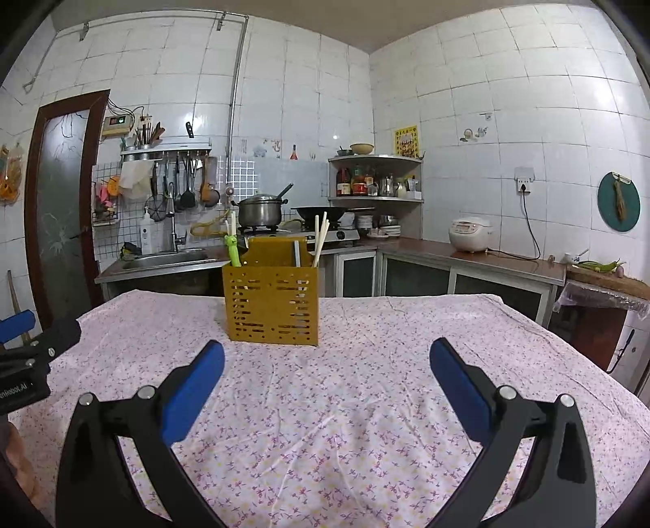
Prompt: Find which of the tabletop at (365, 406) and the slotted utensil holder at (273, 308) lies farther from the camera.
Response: the slotted utensil holder

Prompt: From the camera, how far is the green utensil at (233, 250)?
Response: approximately 40.4 cm

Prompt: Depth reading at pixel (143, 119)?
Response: approximately 103.7 cm

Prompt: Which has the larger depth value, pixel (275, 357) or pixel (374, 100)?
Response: pixel (374, 100)

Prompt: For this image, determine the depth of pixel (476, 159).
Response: approximately 139.5 cm

